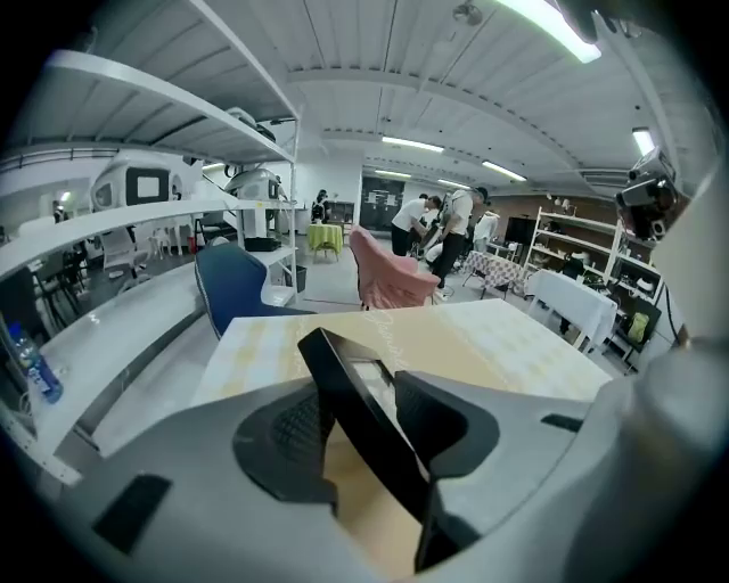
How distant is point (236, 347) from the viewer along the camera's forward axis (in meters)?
0.254

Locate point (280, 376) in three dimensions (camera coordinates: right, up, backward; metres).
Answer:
(-0.125, -0.127, -0.225)

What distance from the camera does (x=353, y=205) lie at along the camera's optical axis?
4.643 metres

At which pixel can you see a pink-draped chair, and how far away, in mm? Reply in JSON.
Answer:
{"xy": [387, 268], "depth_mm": 1164}

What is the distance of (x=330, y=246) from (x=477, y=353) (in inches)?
121.98

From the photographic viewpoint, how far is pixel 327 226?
115.41 inches

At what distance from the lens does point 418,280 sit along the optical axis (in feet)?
3.964

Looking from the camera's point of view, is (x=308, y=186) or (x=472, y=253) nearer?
(x=472, y=253)

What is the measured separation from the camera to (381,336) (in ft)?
1.081

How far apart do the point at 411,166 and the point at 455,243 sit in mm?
3975

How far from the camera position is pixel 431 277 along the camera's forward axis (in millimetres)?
1254

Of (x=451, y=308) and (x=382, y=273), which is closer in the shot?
(x=451, y=308)

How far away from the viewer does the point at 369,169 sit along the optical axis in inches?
183.23

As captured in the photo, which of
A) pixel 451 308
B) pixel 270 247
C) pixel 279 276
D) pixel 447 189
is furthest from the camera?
pixel 447 189

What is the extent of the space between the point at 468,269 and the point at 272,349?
126.22 inches

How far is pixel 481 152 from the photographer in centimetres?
284.5

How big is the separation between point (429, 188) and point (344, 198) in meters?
2.786

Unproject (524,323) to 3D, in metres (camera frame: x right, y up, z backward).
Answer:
(0.476, -0.100, -0.406)
